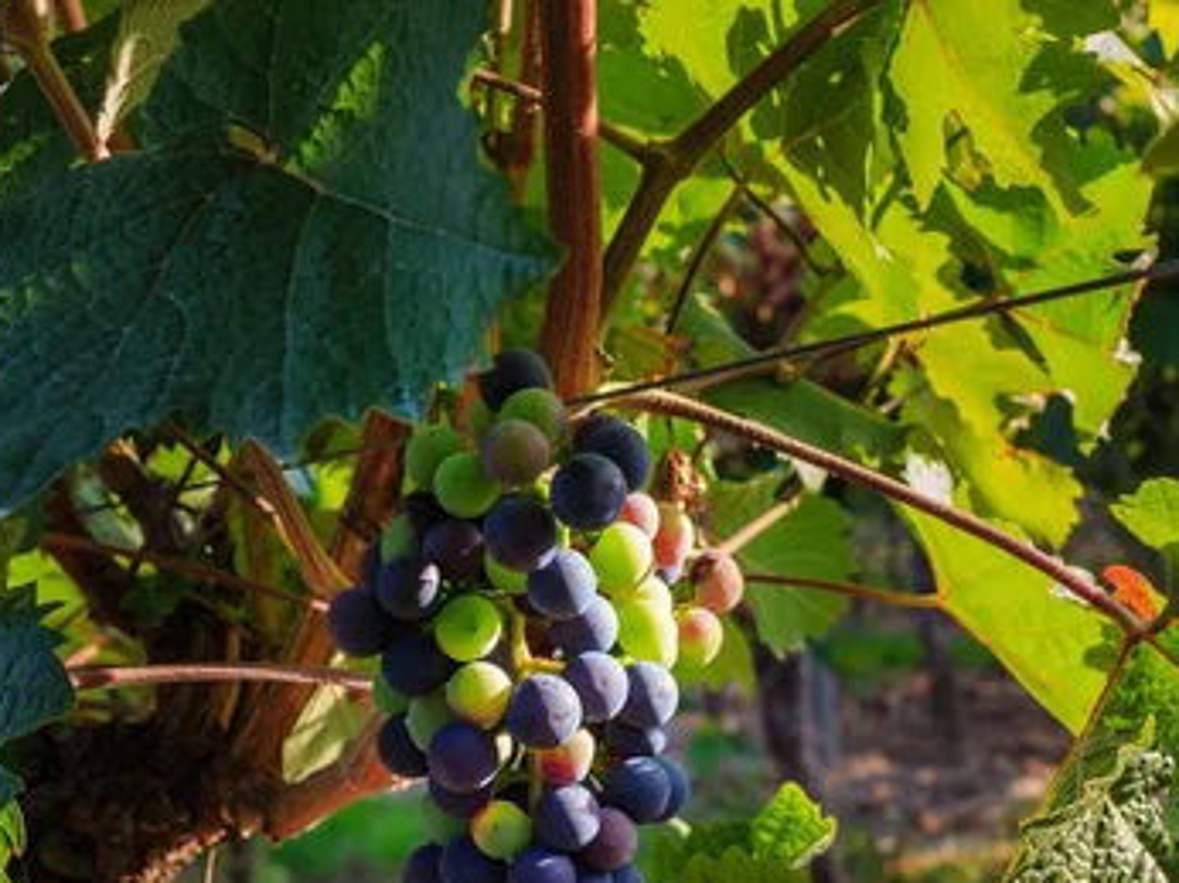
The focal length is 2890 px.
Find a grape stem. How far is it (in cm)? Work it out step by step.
Location: (894, 496)
Endpoints: (635, 393), (1146, 625)
Size in the image = √((1146 − 635)² + (625 − 393)²) = 561 px
Physical size ≈ 13.7 cm
Distance from the camera = focal length × physical size / size in the image = 2890 × 13.7 / 561 = 70.6 cm
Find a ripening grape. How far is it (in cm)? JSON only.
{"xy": [526, 686], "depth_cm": 66.6}
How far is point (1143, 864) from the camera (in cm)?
69.9
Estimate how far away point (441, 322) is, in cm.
57.5
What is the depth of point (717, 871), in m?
0.82
